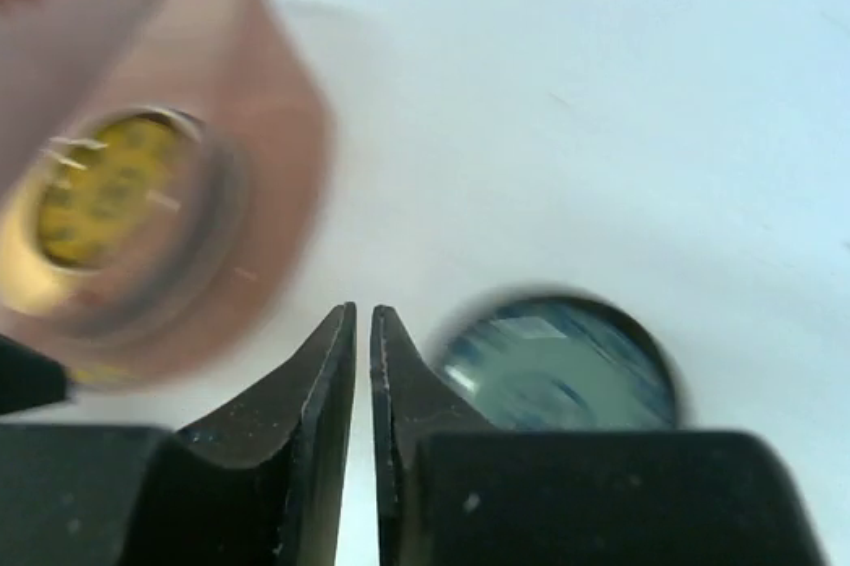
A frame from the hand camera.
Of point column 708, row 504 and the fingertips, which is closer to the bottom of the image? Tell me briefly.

Point column 708, row 504 is closer to the bottom edge than the fingertips.

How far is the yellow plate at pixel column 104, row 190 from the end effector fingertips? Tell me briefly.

Around 0.44 meters to the yellow plate at pixel column 104, row 190.

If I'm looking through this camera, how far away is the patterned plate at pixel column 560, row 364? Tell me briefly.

It's about 0.36 meters away.

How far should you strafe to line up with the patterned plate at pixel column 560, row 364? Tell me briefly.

Around 0.10 meters to the right.

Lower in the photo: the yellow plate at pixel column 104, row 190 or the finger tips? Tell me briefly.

In the photo, the finger tips appear lower than the yellow plate at pixel column 104, row 190.

